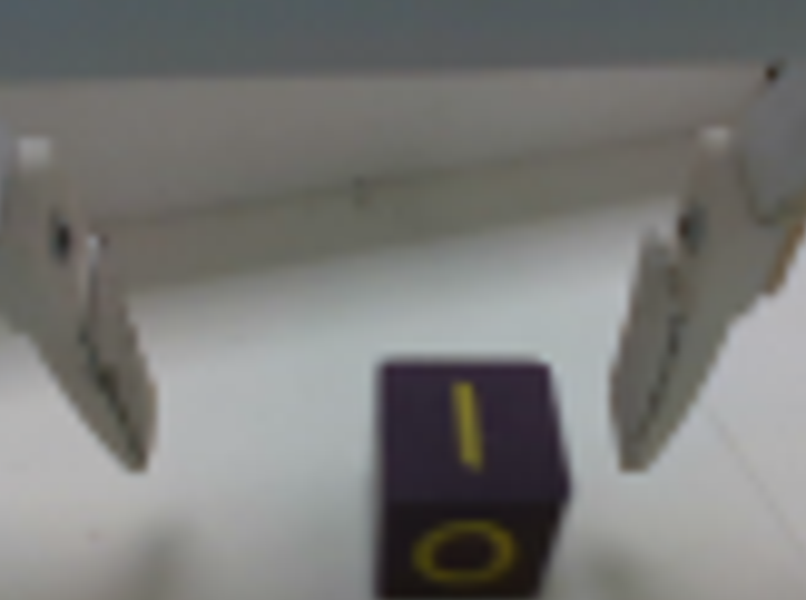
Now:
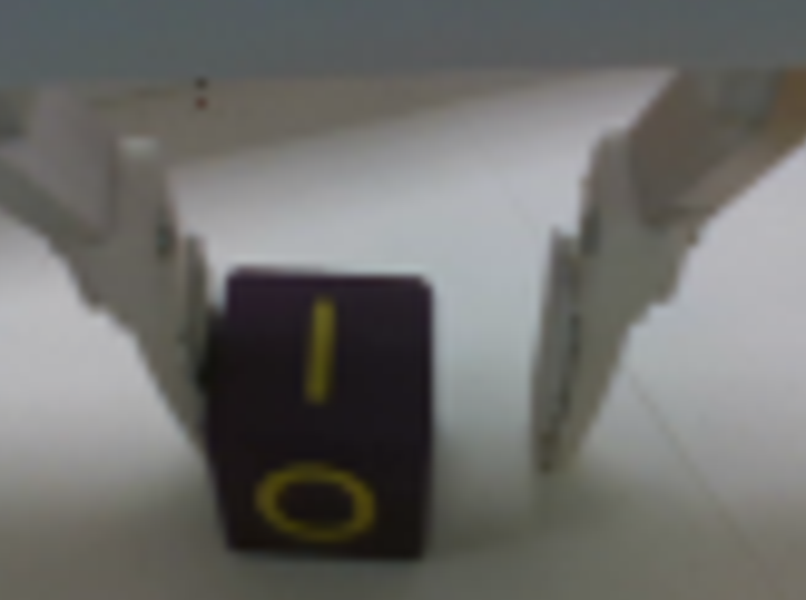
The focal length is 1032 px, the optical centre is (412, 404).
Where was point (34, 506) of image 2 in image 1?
[241, 548]
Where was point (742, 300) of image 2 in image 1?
out of view
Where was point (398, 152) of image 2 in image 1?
[534, 255]
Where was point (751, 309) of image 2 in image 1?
out of view
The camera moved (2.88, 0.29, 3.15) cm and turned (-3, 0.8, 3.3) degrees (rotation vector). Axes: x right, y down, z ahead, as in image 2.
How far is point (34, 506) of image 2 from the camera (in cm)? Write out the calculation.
Match in image 1: (241, 548)
Lens distortion: small
Corrected for the turn = (241, 548) rotated by (3, -0.8, -3.3) degrees = (234, 504)
Disparity in x = 234 - 34 = 200 px
Pixels from centre = 234 - 412 = -178 px
Depth = (focal length * move right - pixels from centre * move ahead) / disparity = (1032 * 2.88 - (-178) * 3.15) / 200 = (2972.16 - (-560.7)) / 200 = 3532.86 / 200 = 17.7 cm
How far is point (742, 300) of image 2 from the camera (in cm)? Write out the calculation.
Match in image 1: out of view, so can't triangulate
Depth ~ 21.0 cm
